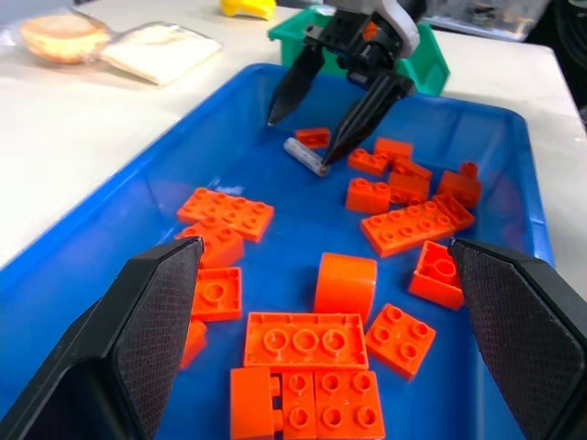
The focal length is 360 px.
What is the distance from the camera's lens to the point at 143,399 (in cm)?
6.4

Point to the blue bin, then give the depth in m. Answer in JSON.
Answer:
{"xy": [128, 188], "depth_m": 0.203}

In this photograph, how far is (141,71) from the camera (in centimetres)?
41.5

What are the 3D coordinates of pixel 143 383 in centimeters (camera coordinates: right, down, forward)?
(-2.7, 2.9, 6.5)

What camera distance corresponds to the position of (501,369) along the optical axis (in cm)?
7.7

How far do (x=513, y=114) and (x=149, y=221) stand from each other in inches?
11.25

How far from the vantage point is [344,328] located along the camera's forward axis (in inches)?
7.61

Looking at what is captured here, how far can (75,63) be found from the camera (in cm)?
44.0

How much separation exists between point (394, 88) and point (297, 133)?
0.099m

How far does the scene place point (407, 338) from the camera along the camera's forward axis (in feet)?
0.624

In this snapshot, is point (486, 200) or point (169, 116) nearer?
point (486, 200)

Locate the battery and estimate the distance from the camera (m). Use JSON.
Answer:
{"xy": [304, 156], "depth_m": 0.301}

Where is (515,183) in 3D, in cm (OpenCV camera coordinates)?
(14.3, -2.5, 22.7)

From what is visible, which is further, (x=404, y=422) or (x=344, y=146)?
(x=344, y=146)

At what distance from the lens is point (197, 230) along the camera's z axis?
0.224 metres

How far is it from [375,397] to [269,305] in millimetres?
76

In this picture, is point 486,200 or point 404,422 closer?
point 404,422

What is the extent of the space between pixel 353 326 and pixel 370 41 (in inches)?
7.61

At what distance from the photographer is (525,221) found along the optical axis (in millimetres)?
193
